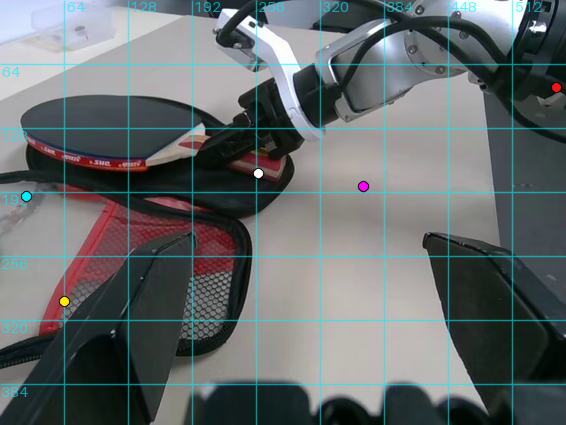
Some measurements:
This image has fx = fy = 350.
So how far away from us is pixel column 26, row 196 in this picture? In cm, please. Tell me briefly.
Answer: From the lens, pixel column 26, row 196 is about 29.7cm away.
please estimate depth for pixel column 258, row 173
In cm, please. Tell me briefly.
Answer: The depth of pixel column 258, row 173 is 30.7cm.
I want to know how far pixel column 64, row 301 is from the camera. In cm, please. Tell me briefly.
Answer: Pixel column 64, row 301 appears at a camera distance of 21.7cm.
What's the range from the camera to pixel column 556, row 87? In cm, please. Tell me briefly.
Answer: The range from the camera to pixel column 556, row 87 is 20.2cm.
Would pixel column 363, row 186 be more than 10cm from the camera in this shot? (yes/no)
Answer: yes
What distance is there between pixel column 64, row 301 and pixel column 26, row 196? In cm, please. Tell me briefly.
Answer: The segment joining pixel column 64, row 301 and pixel column 26, row 196 has a length of 13.6cm.
